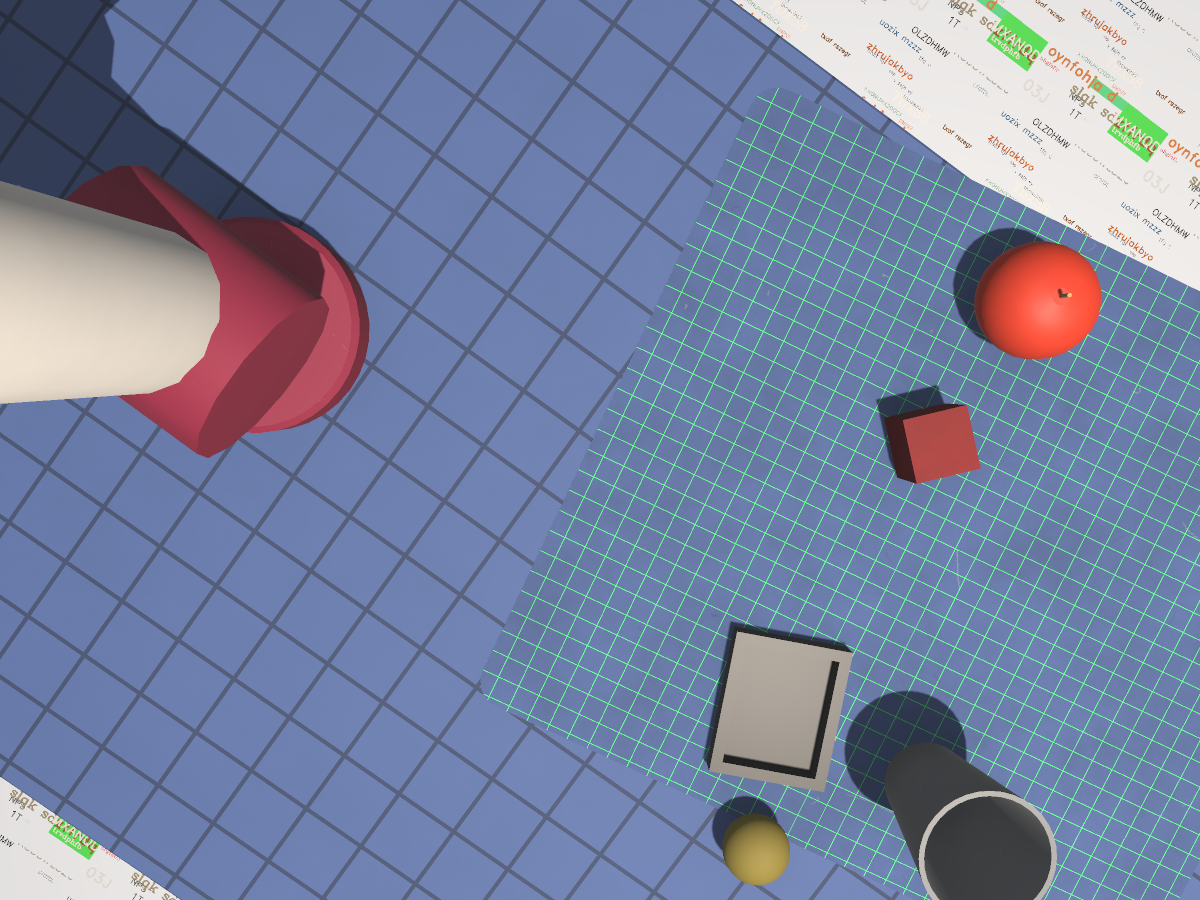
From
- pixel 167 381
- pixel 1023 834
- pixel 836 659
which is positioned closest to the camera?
pixel 167 381

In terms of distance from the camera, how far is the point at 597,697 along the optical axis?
66.3 cm

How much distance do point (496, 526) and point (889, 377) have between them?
27.0 cm

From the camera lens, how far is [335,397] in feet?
2.05

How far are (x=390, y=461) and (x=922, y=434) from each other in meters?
0.33

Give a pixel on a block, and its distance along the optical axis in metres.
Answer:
(932, 443), 0.613 metres

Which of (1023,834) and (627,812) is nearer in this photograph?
(1023,834)

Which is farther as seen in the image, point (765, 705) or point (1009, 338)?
point (765, 705)

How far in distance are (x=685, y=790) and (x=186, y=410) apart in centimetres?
39.9

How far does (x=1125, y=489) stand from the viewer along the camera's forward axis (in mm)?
655

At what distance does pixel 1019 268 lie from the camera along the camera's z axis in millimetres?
590

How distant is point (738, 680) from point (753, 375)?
195 millimetres

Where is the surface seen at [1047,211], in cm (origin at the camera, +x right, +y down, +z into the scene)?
(65.0, -34.6, 147.4)

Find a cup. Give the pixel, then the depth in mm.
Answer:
(970, 833), 637 mm

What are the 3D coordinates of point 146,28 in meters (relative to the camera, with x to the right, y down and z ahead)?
(-0.283, -0.263, 0.633)

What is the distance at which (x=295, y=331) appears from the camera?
500 millimetres

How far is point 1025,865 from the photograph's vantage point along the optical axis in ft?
1.91

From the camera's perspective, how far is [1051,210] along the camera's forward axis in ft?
4.84

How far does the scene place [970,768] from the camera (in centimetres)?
60.6
